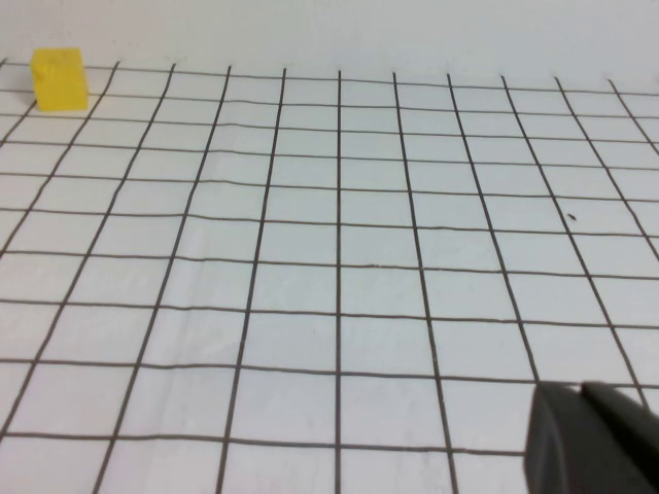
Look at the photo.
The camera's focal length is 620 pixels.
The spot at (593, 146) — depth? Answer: 48.3 cm
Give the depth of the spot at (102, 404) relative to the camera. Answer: 29.9 cm
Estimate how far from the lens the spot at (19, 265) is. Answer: 36.3 cm
